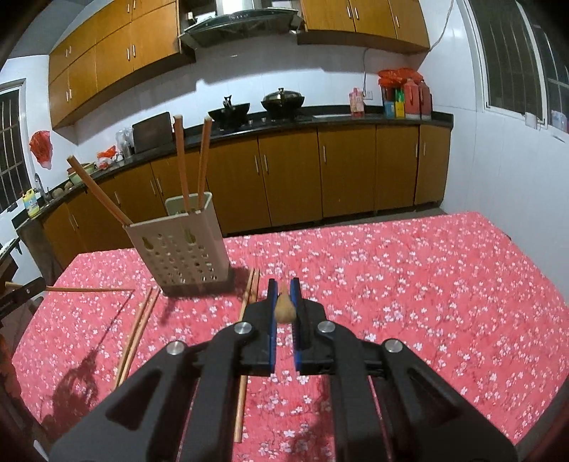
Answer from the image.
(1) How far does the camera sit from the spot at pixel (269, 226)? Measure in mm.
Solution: Around 1588 millimetres.
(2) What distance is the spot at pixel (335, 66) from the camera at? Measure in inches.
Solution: The camera is 57.7 inches from the spot at pixel (335, 66).
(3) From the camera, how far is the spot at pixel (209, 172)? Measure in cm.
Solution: The depth is 133.4 centimetres.
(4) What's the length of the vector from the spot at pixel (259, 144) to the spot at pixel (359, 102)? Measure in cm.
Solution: ~101.7 centimetres
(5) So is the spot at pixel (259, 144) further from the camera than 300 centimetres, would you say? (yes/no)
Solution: no
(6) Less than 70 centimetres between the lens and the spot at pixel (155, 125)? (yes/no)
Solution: no
